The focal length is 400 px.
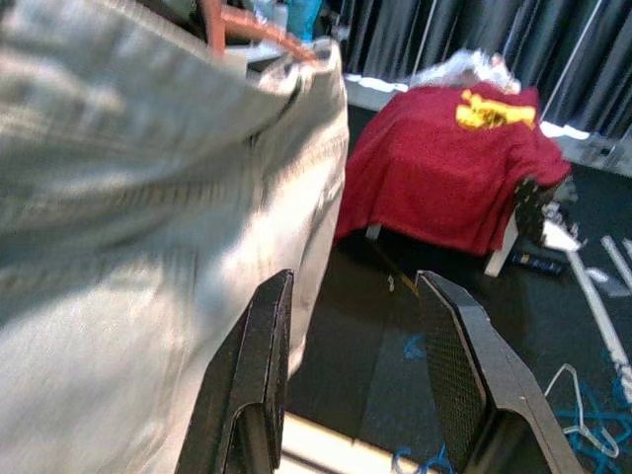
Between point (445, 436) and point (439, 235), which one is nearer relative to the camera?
point (445, 436)

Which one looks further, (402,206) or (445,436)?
(402,206)

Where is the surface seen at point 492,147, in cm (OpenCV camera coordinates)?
(48.2, -22.7, 108.0)

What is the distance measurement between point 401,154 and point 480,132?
24.3 centimetres

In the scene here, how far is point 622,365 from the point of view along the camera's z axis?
1.02 metres

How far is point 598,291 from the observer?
1.28m

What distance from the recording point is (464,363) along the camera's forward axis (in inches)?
3.09

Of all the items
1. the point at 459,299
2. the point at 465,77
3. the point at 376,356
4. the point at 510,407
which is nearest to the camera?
the point at 510,407

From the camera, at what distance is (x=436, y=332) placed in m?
0.10

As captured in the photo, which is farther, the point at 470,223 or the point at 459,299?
the point at 470,223

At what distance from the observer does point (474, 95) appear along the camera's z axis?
49.88 inches

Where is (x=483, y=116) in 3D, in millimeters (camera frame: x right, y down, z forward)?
(489, -335, 1155)

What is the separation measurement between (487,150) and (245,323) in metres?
1.13

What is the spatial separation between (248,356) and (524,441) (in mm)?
50

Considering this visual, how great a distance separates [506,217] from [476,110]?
1.197ft

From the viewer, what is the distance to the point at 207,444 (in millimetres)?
64

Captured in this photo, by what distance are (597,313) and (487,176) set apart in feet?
1.90

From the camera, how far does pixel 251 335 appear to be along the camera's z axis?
3.18 inches

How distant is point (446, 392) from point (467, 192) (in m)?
1.03

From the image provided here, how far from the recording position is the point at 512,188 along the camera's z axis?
0.99 meters

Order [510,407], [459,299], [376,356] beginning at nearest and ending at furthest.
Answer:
1. [510,407]
2. [459,299]
3. [376,356]

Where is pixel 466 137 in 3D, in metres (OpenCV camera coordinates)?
(0.420, -0.259, 1.102)

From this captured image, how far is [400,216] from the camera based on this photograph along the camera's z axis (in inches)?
43.46
